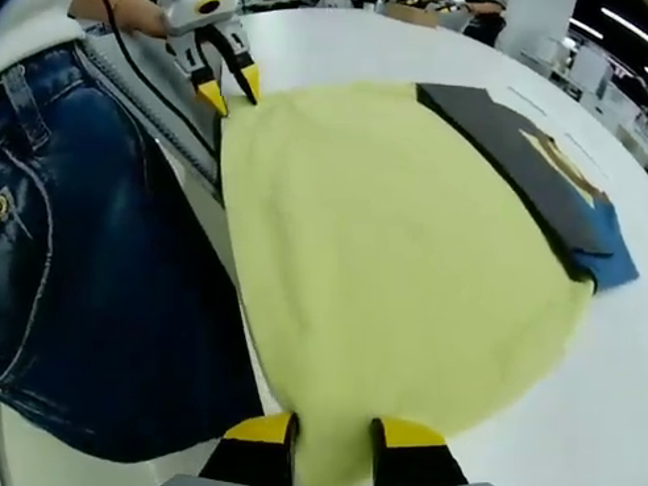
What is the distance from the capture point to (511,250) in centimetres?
16.7

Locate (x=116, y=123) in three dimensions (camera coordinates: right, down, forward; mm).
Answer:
(-135, -86, 135)

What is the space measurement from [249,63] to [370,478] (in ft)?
1.23

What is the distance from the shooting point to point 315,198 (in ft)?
0.61

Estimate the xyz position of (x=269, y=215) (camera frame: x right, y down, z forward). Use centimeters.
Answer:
(-3.5, -1.8, 17.8)

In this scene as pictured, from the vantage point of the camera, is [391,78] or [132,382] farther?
[391,78]

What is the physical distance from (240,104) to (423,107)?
0.688ft

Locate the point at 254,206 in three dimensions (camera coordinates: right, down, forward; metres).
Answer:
(-0.046, -0.026, 0.184)

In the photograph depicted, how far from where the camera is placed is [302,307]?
139 millimetres

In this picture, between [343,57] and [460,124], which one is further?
[343,57]

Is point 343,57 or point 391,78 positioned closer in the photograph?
point 391,78

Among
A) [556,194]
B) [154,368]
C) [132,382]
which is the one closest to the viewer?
[132,382]

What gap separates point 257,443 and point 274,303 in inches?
2.97

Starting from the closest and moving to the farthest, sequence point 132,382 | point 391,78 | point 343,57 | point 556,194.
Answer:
point 132,382
point 556,194
point 391,78
point 343,57

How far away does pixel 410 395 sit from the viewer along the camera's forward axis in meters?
0.11

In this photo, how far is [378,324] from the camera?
5.28 inches

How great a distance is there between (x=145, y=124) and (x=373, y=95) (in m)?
0.25

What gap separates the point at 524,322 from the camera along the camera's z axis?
0.13 meters

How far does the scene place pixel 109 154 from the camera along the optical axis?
13.1cm

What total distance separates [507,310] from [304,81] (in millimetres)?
349

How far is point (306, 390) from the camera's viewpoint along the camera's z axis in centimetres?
11.4

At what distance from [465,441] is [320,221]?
0.15 meters

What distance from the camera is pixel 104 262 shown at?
125 millimetres
